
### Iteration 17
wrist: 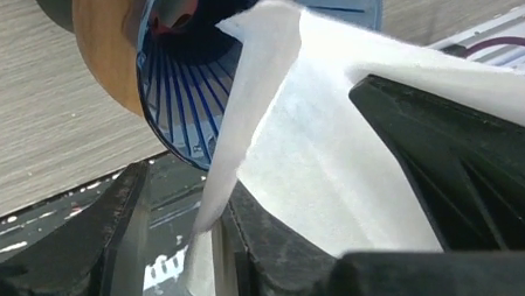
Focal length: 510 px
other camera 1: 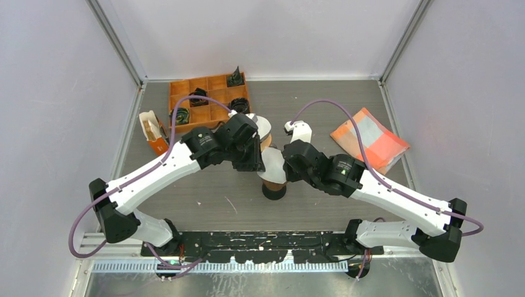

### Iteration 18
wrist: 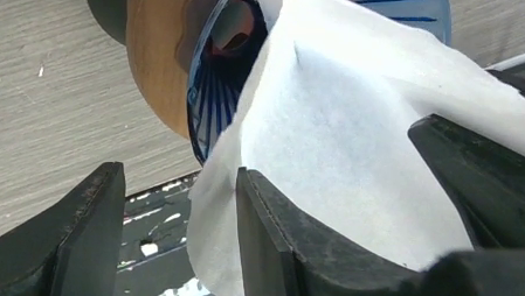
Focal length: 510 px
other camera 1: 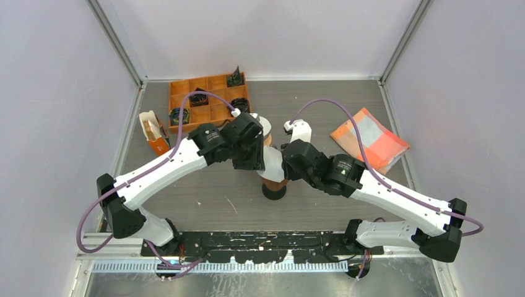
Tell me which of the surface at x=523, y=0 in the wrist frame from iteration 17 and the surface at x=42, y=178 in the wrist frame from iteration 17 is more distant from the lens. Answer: the surface at x=523, y=0 in the wrist frame from iteration 17
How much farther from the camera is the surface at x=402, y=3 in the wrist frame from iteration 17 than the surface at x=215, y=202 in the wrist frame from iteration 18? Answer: 31.6 cm
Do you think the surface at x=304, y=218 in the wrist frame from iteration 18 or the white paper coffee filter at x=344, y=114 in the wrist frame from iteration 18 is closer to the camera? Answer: the surface at x=304, y=218 in the wrist frame from iteration 18
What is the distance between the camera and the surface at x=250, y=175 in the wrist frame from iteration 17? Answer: 17.0 cm
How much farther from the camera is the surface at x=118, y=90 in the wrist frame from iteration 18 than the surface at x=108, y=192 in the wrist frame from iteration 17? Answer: 22.3 cm
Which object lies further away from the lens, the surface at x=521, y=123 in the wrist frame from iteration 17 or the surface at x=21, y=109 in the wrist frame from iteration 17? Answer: the surface at x=21, y=109 in the wrist frame from iteration 17
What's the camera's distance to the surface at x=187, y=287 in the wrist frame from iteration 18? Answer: 44.9 cm
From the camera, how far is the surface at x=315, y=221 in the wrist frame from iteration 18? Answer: 10.3 cm
